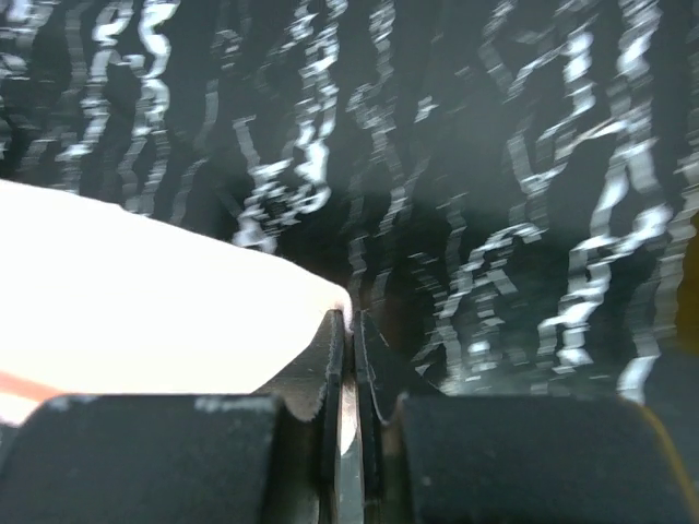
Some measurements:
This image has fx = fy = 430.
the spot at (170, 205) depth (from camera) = 31.7 cm
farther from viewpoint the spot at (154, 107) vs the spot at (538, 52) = the spot at (154, 107)
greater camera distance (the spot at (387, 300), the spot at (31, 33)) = the spot at (31, 33)
